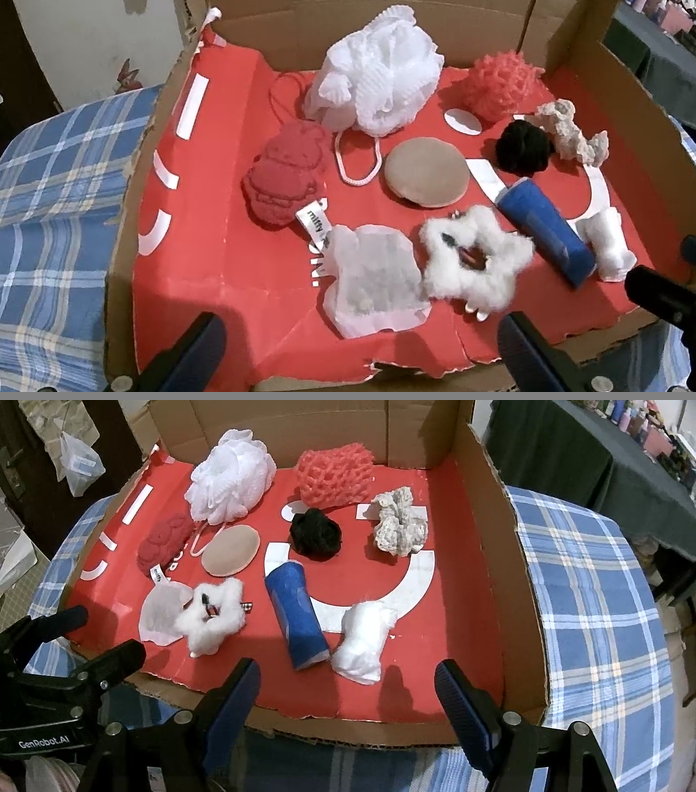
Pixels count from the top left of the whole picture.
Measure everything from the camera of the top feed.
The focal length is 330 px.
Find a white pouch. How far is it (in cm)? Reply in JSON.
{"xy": [374, 278], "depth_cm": 15.4}
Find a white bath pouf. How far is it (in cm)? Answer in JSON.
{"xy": [377, 84], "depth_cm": 18.6}
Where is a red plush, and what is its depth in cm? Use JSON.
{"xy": [285, 180], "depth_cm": 16.8}
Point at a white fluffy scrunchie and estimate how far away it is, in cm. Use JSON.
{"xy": [473, 261], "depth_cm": 17.2}
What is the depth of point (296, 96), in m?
0.25
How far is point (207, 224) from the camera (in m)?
0.16
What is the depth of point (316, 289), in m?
0.17
